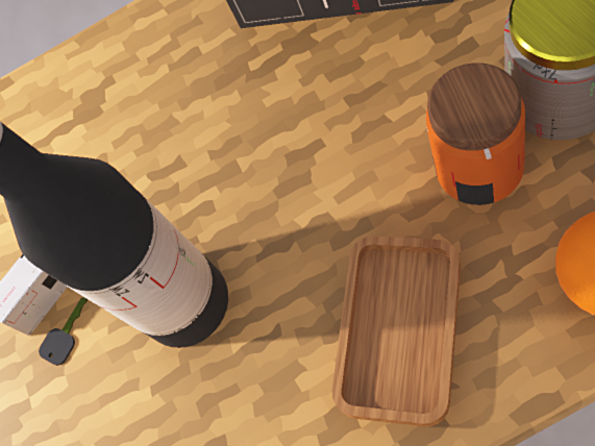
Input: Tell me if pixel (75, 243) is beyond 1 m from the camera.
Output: No
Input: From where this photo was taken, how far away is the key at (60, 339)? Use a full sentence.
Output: The camera is separated from the key at (60, 339) by 0.669 m.
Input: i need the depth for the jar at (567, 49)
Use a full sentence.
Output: From the viewpoint of this photo, the jar at (567, 49) is 0.534 m away.
